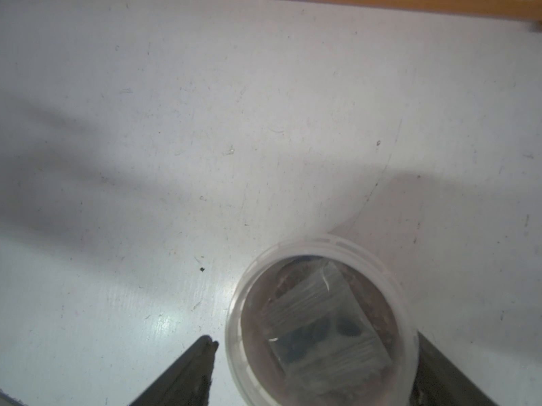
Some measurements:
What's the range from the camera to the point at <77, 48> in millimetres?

roughly 201 millimetres

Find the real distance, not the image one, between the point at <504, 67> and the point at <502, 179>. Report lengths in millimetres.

roughly 55 millimetres

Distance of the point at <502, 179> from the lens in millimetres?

roughly 110 millimetres

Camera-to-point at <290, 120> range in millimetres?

roughly 146 millimetres

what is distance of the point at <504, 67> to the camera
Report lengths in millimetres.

roughly 110 millimetres

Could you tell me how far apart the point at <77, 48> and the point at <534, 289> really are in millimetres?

roughly 346 millimetres

